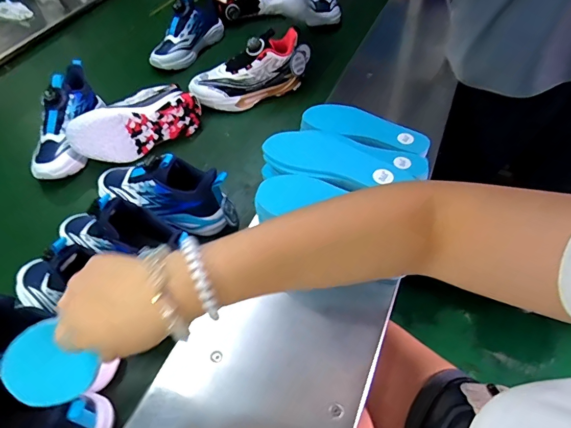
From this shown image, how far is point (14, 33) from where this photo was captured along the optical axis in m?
1.360

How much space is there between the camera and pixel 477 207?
0.984 feet

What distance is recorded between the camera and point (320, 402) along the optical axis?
2.245 ft

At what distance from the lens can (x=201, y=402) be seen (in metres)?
0.707

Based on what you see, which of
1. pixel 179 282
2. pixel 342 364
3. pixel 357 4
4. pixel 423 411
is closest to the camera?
pixel 179 282

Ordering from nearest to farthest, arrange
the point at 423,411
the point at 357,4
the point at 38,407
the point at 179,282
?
the point at 179,282 → the point at 38,407 → the point at 423,411 → the point at 357,4

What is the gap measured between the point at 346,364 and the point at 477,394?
19.7 cm

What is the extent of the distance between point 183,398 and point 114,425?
243 mm

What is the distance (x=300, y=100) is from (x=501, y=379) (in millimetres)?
916

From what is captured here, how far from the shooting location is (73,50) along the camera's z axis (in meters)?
1.018

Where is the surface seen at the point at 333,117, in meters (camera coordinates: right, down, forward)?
(0.084, -0.167, 0.708)

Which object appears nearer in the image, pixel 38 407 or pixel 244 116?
pixel 38 407

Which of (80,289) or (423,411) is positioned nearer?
(80,289)

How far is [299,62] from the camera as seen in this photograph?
32.50 inches

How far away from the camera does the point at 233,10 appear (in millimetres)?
1024

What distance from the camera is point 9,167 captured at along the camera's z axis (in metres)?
0.752

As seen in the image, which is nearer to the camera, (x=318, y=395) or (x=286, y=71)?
(x=318, y=395)

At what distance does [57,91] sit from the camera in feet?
2.369

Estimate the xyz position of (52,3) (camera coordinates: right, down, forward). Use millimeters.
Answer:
(-644, -582, 1131)

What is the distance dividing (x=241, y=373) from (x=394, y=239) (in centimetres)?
48.7

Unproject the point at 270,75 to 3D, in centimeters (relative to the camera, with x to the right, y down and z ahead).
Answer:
(-3.0, -27.9, 82.3)

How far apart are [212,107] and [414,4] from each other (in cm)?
78.0

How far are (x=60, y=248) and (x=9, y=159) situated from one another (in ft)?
1.353
